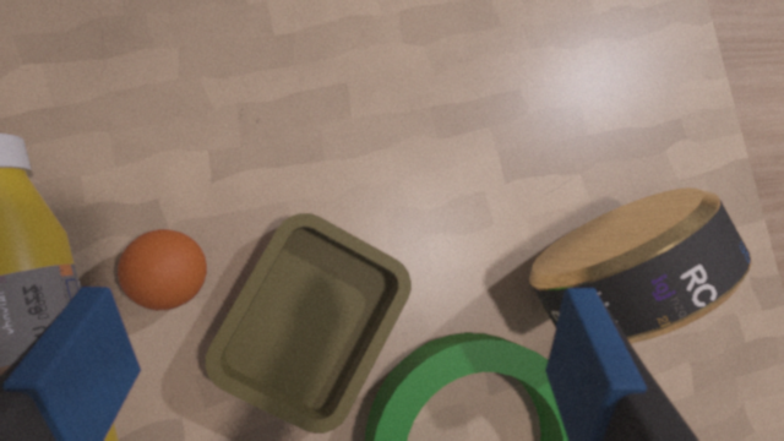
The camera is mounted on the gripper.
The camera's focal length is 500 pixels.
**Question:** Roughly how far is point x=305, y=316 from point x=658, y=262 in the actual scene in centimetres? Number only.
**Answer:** 14.9

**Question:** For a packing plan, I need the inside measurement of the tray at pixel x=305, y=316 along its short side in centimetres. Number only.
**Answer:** 5.5

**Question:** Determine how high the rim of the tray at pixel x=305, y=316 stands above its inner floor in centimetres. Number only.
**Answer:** 1.5

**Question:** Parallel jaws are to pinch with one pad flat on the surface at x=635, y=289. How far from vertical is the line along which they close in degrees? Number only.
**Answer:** 37

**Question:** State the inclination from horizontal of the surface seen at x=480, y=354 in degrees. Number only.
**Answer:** 0

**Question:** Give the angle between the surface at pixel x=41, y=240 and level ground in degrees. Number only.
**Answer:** 58

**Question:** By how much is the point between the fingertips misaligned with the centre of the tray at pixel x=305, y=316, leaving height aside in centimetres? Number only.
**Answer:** 1.3

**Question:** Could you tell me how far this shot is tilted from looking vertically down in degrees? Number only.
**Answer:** 11

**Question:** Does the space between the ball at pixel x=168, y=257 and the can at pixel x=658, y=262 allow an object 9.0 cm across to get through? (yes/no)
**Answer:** Yes.

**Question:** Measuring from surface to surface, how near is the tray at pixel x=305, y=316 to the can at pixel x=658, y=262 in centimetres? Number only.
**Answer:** 5.4

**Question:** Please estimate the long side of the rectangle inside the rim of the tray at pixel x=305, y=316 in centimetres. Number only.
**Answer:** 7.2

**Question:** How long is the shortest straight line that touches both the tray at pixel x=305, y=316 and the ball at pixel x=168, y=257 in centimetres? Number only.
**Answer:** 1.6

